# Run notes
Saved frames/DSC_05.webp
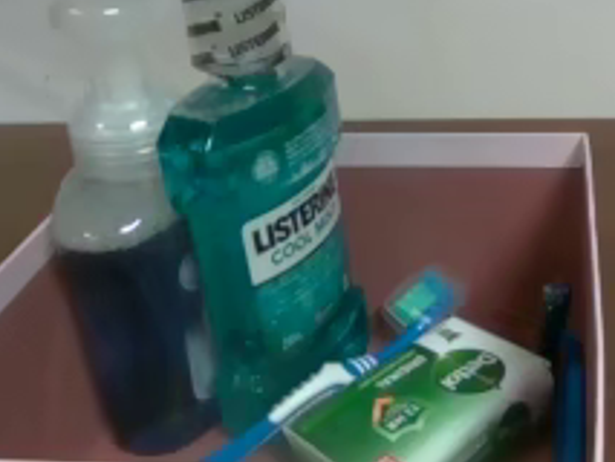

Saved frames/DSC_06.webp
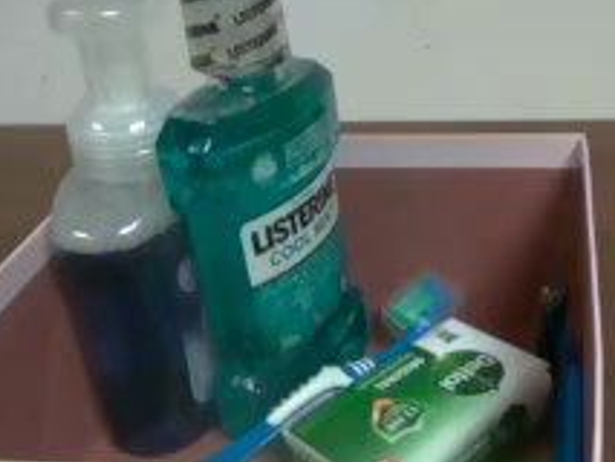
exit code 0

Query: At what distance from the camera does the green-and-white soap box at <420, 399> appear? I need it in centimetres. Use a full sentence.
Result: The estimated depth of the green-and-white soap box at <420, 399> from the camera is 33.6 centimeters.
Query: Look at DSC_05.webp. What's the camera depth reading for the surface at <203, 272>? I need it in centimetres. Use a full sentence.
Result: The surface at <203, 272> appears at a camera distance of 33.3 centimeters.
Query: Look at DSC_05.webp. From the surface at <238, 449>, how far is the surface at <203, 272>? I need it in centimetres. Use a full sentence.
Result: The Euclidean distance from the surface at <238, 449> to the surface at <203, 272> measures 6.1 centimeters.
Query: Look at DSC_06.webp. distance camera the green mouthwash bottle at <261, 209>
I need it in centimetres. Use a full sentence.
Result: The estimated depth of the green mouthwash bottle at <261, 209> from the camera is 32.1 centimeters.
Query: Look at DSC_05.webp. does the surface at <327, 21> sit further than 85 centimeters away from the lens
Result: no
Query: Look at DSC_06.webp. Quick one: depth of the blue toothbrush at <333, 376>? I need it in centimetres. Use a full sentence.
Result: The camera depth at the blue toothbrush at <333, 376> is 35.6 centimeters.
